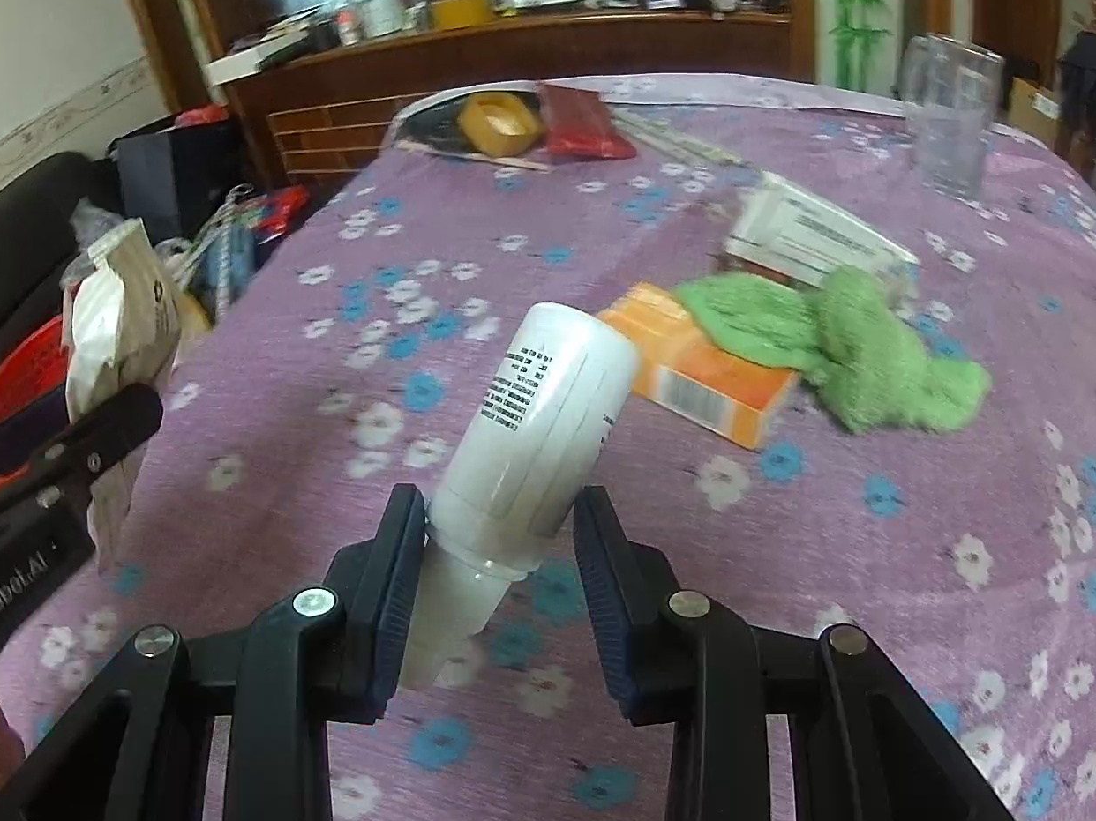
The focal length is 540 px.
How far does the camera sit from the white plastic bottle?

Close to 11.0 centimeters.

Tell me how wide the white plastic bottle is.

2.8 centimeters wide.

